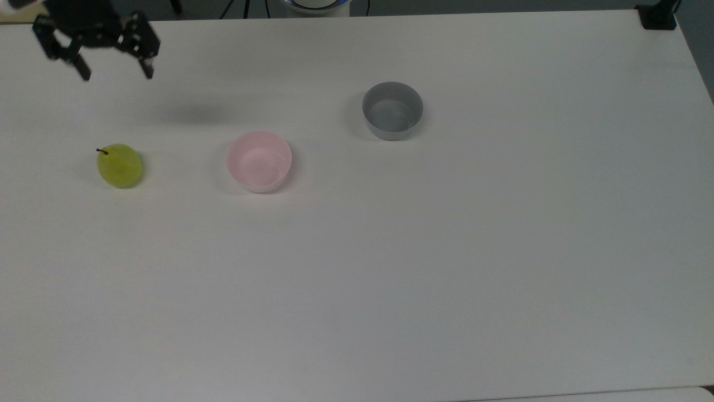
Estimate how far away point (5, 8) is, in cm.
53.9
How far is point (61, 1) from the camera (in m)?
0.58
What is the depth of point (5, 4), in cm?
53.6
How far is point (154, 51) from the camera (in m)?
0.68
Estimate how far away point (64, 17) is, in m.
0.60
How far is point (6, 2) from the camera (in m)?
0.54
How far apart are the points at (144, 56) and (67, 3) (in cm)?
11.9
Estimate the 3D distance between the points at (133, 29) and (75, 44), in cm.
8.4
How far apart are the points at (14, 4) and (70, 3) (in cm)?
5.9
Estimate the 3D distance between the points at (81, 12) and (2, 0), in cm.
8.4
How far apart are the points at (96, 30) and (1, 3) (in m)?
0.12
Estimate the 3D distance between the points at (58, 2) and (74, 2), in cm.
1.7
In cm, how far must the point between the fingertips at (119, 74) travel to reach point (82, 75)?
4.8
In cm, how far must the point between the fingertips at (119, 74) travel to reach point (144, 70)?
5.0
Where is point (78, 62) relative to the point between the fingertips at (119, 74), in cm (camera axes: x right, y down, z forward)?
-4.3, -0.9, -3.1
